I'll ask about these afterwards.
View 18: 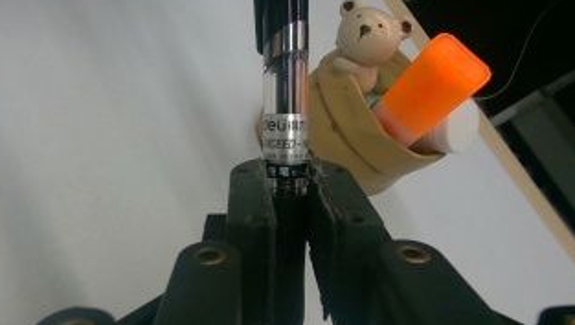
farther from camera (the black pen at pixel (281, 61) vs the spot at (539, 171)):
the spot at (539, 171)
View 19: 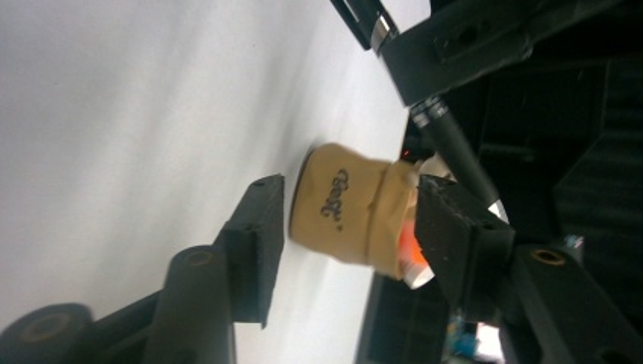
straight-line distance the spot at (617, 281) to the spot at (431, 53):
260 cm
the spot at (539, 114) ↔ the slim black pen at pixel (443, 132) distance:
161 cm
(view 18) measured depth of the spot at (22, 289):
14 cm
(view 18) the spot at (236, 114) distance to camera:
24 cm
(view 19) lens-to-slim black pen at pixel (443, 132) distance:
12 cm
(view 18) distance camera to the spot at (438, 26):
162 cm
